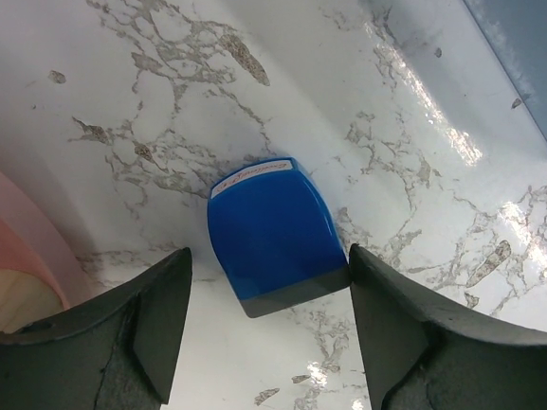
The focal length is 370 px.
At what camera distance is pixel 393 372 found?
0.308ft

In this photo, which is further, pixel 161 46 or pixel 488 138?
pixel 488 138

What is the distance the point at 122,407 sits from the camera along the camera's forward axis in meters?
0.081

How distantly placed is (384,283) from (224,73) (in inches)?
3.28

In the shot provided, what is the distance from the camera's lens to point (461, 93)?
0.132 meters

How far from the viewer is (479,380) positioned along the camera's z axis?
0.056 m

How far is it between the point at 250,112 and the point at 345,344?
12.0 cm

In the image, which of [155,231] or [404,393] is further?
[155,231]

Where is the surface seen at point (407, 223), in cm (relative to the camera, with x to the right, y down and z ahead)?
(5.5, 0.8, 15.3)

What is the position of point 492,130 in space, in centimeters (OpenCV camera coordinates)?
(8.2, -2.8, 13.9)

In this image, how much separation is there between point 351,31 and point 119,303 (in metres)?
0.106

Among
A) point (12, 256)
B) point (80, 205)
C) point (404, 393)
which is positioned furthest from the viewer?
point (80, 205)

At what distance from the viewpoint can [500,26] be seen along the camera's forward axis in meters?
0.123

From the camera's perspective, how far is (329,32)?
12.0cm

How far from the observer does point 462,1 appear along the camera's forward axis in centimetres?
11.9

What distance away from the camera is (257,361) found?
180 mm

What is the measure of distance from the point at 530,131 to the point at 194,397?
193 mm

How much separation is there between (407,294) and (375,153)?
0.061m

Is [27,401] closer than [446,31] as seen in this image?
Yes

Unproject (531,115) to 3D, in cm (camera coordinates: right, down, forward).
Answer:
(9.6, -3.3, 13.7)

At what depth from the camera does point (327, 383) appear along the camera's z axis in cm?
19.1

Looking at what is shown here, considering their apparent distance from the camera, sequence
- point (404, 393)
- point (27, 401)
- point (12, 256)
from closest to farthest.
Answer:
point (27, 401)
point (404, 393)
point (12, 256)

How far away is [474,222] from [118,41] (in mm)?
151
